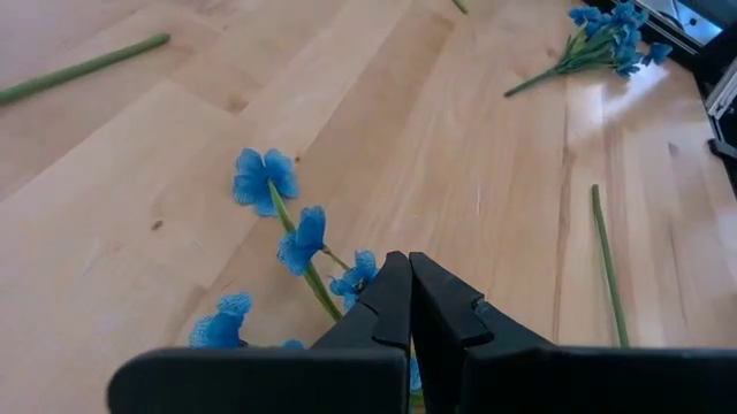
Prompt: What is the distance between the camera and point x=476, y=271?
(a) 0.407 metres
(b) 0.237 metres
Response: (b)

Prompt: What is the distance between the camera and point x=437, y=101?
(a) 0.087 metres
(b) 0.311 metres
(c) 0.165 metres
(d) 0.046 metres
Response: (b)

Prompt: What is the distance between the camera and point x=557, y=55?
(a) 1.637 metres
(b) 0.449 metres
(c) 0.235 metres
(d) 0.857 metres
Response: (b)

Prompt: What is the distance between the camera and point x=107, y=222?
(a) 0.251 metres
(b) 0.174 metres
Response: (b)

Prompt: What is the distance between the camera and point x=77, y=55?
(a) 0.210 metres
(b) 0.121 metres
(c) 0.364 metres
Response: (a)

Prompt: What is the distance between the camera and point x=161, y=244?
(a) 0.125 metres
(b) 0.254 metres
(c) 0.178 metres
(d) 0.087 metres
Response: (c)

